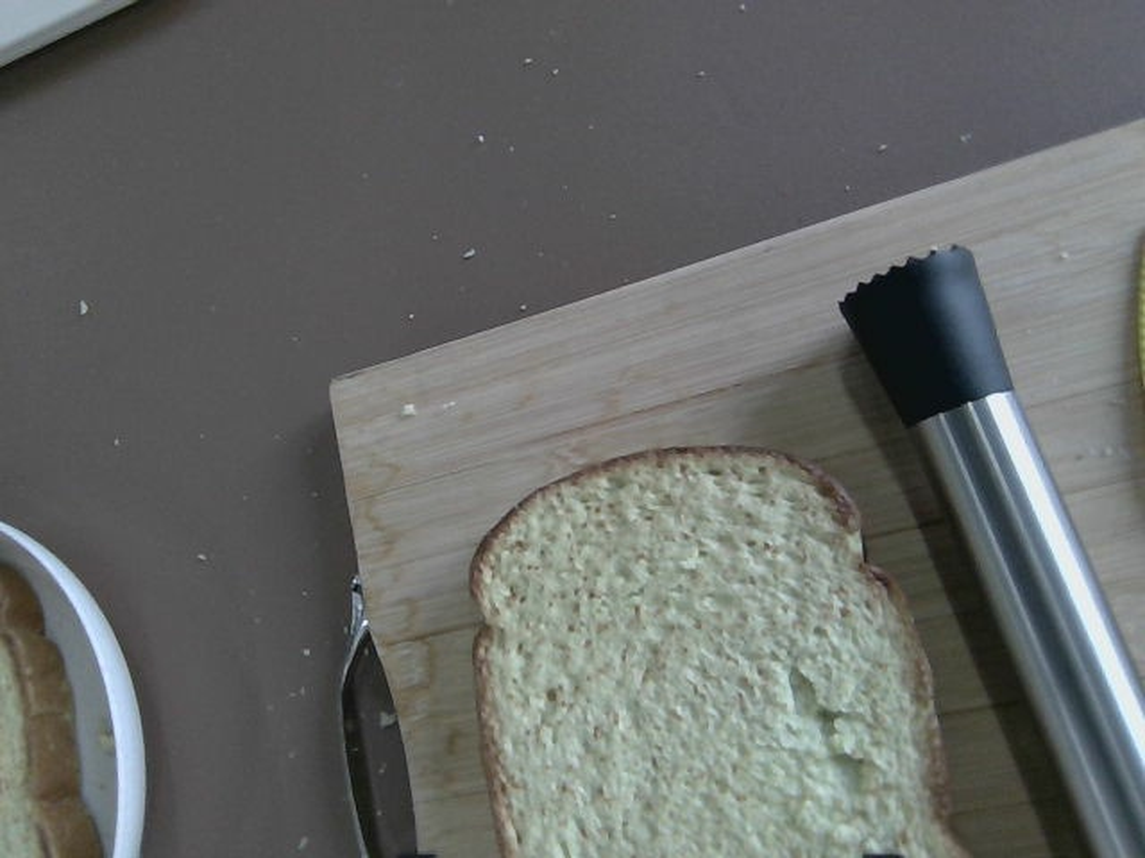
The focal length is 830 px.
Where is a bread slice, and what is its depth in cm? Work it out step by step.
Pixel: (705, 678)
Edges: (474, 652), (922, 652)
Apparent size = 922 - 474 = 448 px
Actual size ~ 11.1 cm
Depth = focal length * actual size / apparent size = 830 * 11.1 / 448 = 20.6 cm
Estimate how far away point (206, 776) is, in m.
0.280
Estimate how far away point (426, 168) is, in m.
0.289
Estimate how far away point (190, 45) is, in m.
0.329
